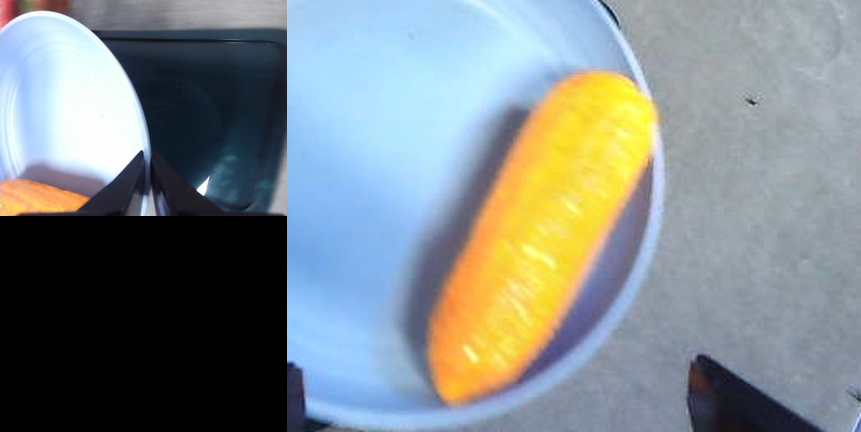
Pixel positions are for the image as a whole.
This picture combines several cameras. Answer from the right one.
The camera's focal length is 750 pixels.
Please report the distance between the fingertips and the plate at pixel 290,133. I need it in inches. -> 8.6
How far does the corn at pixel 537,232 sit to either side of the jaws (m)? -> 0.013 to the right
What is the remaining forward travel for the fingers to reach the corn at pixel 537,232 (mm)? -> 155
